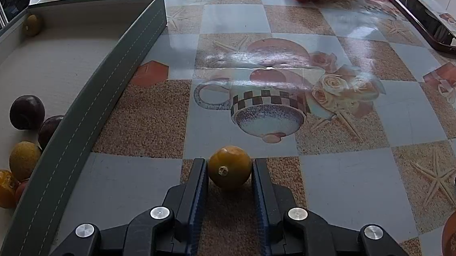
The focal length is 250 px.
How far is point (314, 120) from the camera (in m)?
0.154
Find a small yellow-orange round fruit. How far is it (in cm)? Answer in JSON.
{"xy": [230, 168], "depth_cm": 11.1}
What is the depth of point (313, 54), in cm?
20.1
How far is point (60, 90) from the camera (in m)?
0.168
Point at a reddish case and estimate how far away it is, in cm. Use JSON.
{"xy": [426, 21], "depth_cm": 25.8}
